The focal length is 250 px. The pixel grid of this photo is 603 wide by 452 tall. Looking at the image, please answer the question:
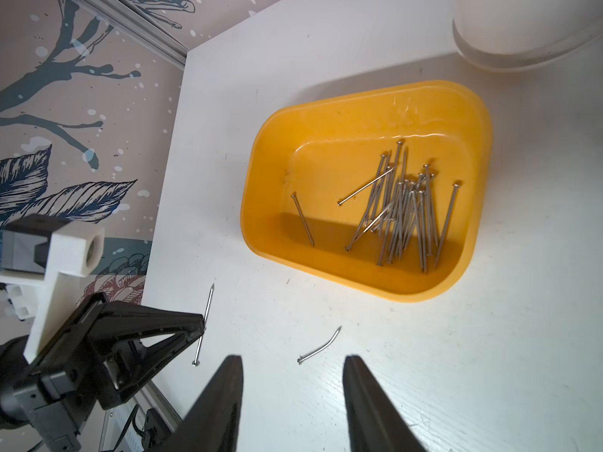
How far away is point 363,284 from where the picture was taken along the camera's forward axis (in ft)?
0.704

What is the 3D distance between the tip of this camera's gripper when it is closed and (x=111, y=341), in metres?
0.162

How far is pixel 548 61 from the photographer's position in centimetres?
20.1

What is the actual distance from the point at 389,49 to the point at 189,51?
0.510m

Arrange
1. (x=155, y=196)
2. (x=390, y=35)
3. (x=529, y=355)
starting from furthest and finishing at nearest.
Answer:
1. (x=155, y=196)
2. (x=390, y=35)
3. (x=529, y=355)

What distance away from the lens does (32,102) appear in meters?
0.452

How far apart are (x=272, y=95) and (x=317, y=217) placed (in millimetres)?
212

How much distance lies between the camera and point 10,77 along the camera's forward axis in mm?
426

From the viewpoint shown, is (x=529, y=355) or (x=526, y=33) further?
(x=529, y=355)

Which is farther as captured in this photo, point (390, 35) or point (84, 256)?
point (390, 35)

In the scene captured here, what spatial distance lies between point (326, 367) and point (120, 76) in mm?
680

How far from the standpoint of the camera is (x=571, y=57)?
20.7 centimetres

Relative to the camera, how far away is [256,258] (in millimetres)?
382

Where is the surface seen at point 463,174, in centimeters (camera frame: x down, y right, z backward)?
(-4.4, 14.7, -23.8)

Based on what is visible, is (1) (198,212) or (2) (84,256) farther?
(1) (198,212)

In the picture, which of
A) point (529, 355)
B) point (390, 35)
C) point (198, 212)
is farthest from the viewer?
point (198, 212)

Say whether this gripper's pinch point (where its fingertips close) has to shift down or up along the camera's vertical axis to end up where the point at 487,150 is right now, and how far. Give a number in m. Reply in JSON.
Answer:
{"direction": "up", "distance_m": 0.098}

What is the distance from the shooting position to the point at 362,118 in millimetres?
266

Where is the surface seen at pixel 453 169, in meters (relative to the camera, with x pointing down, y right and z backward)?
(-0.049, 0.141, -0.243)

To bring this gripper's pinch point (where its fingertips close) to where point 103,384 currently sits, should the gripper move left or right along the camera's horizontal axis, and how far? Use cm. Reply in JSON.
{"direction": "left", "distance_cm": 13.9}

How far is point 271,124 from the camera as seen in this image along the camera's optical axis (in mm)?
304

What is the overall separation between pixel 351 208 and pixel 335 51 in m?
0.204

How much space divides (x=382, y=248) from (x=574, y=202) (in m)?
0.144

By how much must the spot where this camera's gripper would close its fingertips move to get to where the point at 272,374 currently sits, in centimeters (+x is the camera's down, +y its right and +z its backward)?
(13.6, -3.6, -24.4)

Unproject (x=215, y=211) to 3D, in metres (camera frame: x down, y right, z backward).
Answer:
(-0.024, -0.157, -0.456)

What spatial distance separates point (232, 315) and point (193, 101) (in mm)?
440

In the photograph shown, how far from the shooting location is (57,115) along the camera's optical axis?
479 millimetres
